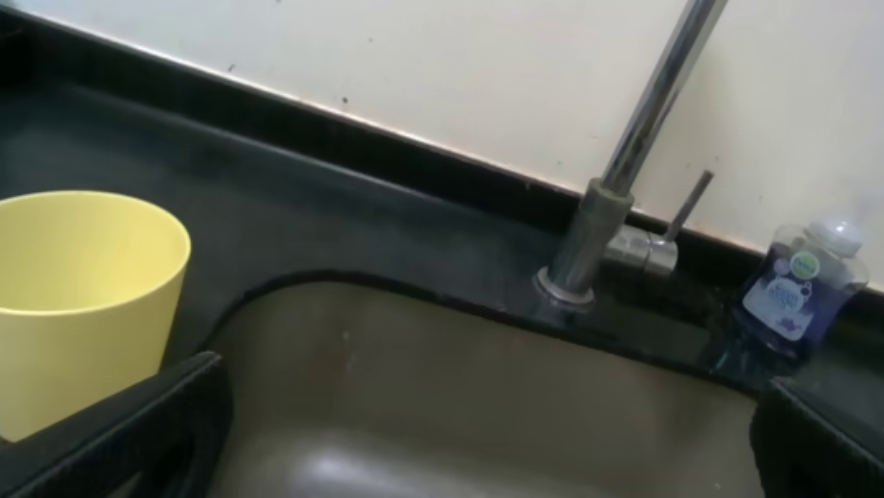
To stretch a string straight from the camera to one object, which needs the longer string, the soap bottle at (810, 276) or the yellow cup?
The soap bottle
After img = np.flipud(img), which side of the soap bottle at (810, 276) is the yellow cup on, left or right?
Left
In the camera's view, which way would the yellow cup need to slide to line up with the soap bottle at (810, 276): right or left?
Right
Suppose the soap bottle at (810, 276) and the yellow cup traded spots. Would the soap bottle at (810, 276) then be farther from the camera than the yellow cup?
No
